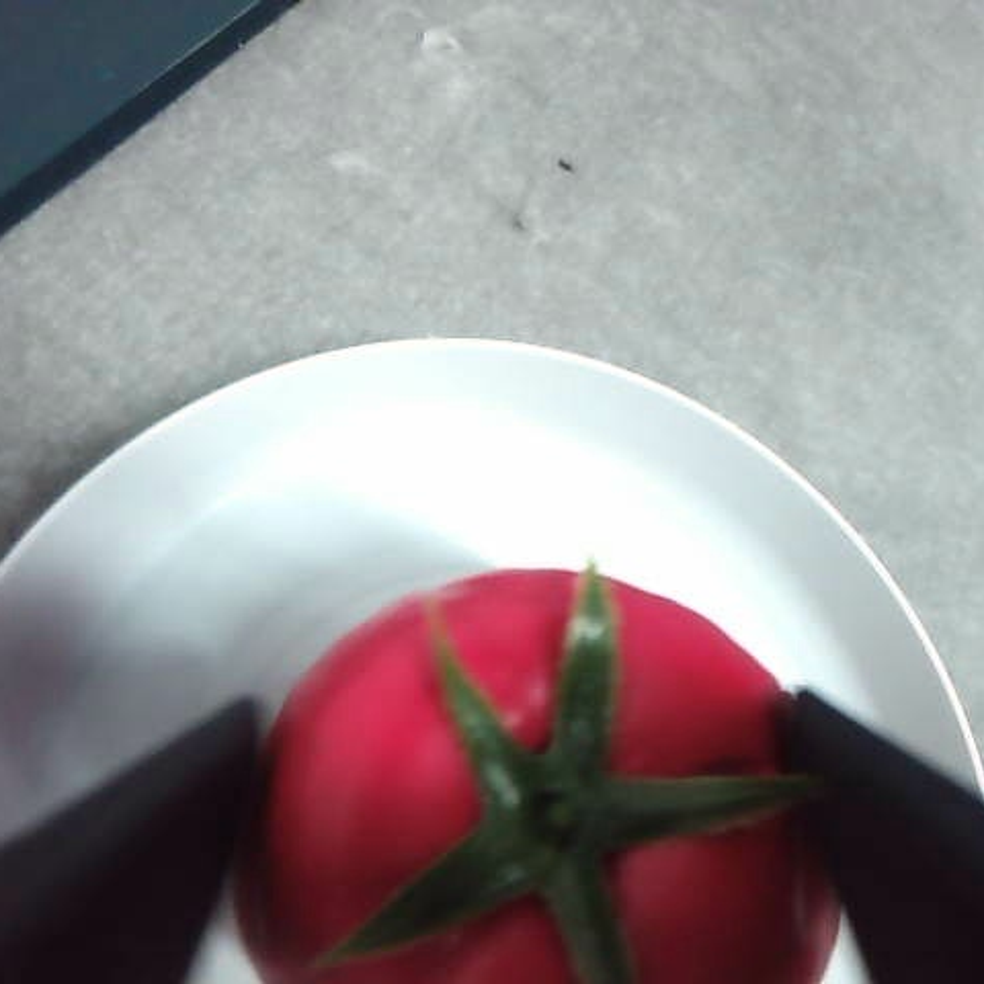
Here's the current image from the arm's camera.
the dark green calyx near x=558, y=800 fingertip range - 0.020 meters
